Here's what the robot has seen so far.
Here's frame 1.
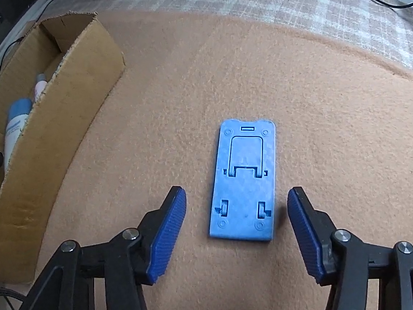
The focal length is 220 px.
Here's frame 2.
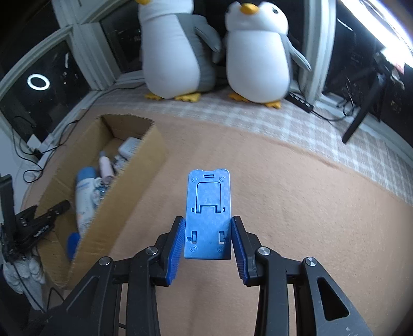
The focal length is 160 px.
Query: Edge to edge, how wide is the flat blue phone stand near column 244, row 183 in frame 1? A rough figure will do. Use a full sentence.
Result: The breadth of the flat blue phone stand near column 244, row 183 in frame 1 is about 37 millimeters.
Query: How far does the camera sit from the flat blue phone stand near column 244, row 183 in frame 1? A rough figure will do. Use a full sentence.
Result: The depth of the flat blue phone stand near column 244, row 183 in frame 1 is 131 millimeters.
